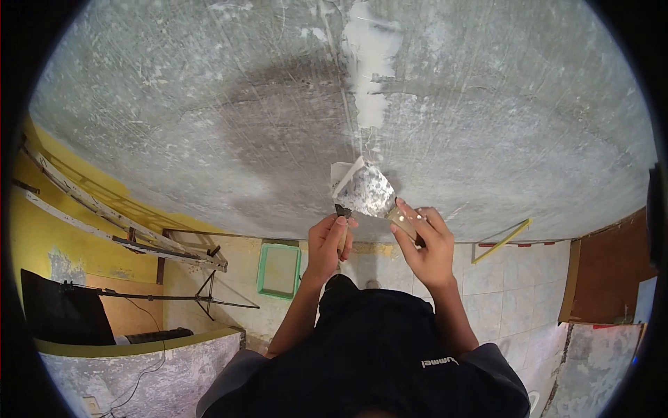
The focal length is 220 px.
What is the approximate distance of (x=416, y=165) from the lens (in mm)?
448

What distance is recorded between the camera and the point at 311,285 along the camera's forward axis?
1.256 feet

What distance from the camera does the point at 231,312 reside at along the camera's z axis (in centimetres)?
151.9

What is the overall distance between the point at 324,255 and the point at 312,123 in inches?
8.97

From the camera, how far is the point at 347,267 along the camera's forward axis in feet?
4.844

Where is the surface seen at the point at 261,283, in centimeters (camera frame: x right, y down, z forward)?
(-57.0, 49.7, 147.3)

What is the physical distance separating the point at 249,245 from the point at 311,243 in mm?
1415

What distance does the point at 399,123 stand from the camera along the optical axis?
0.324 metres

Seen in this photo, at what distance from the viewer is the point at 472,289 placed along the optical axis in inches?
51.30

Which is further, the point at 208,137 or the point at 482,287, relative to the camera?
the point at 482,287

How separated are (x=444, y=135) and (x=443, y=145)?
0.107ft

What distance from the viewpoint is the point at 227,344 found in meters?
1.177

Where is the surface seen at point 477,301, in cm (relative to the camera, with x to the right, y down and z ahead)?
(105.3, 63.1, 126.8)

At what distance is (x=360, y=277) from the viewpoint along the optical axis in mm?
1474

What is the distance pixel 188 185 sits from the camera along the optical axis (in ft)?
2.022

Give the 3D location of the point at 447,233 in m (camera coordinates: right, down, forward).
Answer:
(0.170, 0.025, 0.301)

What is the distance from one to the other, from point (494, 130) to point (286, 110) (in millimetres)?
366

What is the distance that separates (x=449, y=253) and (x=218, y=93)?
443mm

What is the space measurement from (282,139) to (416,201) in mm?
441
